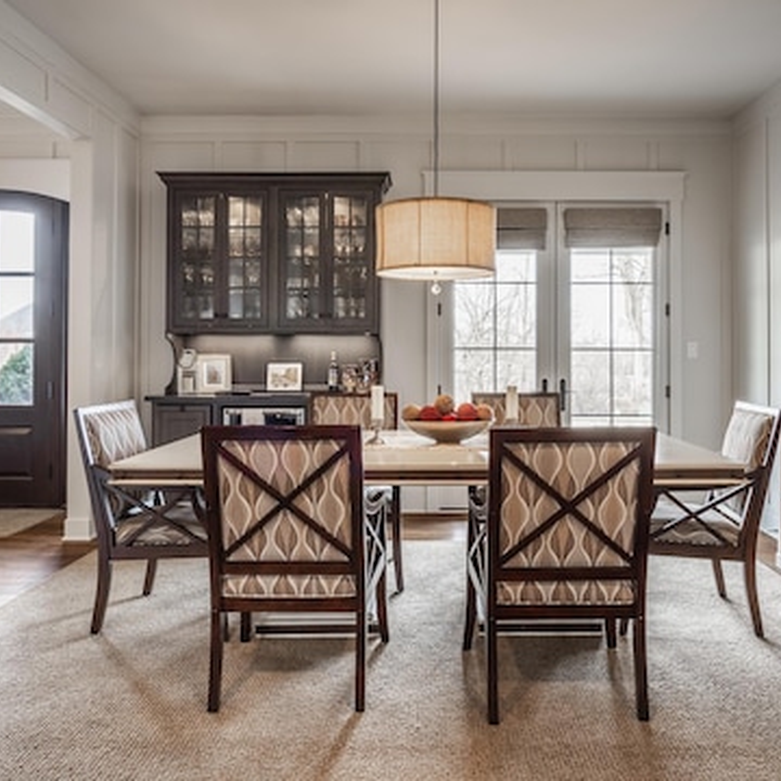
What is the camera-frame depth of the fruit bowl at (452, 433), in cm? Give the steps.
Opposite edges: (403, 423), (491, 422)
True span across the view ≈ 33.2 cm
Apparent span = √((491 − 403)² + (423 − 422)²) = 88 px
Focal length ≈ 770 px
Depth = focal length × true span ÷ apparent span = 770 × 33.2 ÷ 88 = 290.5 cm
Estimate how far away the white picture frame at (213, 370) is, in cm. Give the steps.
Opposite edges: (213, 353), (213, 393)
True span across the view ≈ 27.5 cm
Apparent span = 393 − 353 = 40 px
Depth = focal length × true span ÷ apparent span = 770 × 27.5 ÷ 40 = 529.4 cm
